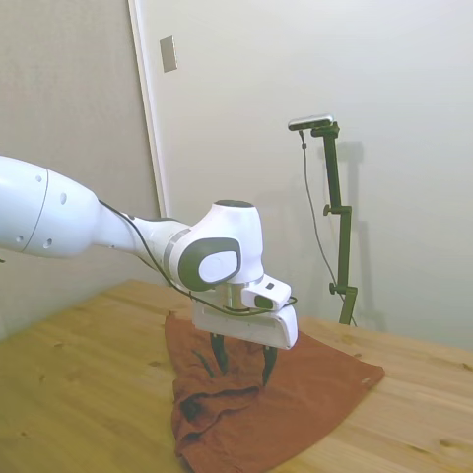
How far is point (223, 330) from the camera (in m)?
0.723
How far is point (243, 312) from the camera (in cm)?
67.6
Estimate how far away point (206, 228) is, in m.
0.604
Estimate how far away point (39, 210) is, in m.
0.443
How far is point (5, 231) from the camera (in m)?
0.437
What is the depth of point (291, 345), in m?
0.655
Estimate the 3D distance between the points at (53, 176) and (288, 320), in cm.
42.2
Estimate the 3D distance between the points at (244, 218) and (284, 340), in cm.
22.0
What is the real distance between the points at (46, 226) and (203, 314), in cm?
38.2
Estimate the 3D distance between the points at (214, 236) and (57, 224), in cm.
24.0
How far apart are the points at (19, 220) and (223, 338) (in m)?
0.452
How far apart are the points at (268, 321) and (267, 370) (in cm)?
10.2
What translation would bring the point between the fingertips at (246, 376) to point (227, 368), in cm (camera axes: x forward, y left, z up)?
1.7, 3.6, 1.1
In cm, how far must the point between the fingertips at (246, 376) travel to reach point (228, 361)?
4.6
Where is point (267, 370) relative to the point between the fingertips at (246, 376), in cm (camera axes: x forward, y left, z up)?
-4.5, -3.1, 2.9
